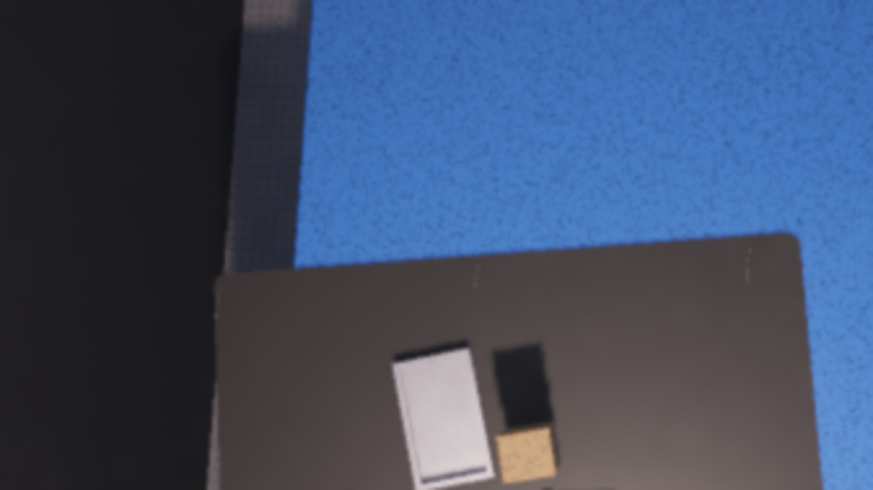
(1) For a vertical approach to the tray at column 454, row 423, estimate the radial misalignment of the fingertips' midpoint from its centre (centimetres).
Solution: ~7.1 centimeters
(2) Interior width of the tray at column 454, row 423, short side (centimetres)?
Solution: ~4.6 centimeters
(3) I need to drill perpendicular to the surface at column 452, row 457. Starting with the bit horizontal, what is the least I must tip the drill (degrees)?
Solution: ~90°
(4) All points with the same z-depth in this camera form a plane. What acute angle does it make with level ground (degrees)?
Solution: ~14°
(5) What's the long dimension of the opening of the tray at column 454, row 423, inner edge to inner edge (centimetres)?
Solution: ~7.9 centimeters
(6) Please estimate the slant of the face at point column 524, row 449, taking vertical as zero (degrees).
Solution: ~90°
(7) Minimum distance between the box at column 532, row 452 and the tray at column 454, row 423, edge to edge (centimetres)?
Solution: ~1.4 centimeters
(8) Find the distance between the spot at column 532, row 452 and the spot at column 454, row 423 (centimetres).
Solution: ~9.7 centimeters
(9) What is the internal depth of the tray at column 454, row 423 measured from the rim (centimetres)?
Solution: ~0.8 centimeters
